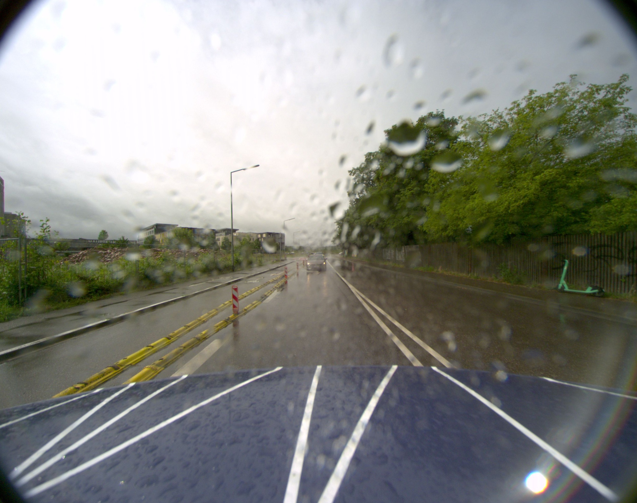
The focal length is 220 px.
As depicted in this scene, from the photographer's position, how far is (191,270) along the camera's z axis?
14.0 meters

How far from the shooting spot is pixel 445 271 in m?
15.0

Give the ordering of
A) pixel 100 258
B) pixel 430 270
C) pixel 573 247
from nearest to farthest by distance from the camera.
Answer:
1. pixel 573 247
2. pixel 430 270
3. pixel 100 258

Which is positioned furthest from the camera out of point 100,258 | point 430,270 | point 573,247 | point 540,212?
point 100,258

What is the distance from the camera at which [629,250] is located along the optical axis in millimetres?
6647

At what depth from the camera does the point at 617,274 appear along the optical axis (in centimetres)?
692

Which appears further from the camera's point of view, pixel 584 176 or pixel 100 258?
pixel 100 258

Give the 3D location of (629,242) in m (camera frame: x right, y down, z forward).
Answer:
(9.21, -0.35, 6.66)

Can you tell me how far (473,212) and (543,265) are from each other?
3458 millimetres

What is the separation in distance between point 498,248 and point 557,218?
3645mm

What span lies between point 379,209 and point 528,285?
10.3m

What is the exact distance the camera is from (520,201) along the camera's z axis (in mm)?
7120

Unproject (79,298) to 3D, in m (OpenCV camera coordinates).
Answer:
(-7.93, 1.47, 7.37)

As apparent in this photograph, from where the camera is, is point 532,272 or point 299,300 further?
point 532,272

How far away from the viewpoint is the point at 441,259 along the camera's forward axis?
15616 millimetres

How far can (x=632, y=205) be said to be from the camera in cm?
611

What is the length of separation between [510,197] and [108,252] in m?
33.3

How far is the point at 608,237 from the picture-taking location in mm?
6755

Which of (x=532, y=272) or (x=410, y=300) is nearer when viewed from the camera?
(x=410, y=300)

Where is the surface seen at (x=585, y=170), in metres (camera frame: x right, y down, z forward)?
(8.55, -2.70, 7.20)

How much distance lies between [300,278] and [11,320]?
53.7 ft

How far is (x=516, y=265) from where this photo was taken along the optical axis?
10.1 m

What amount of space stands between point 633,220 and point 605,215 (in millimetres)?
1215
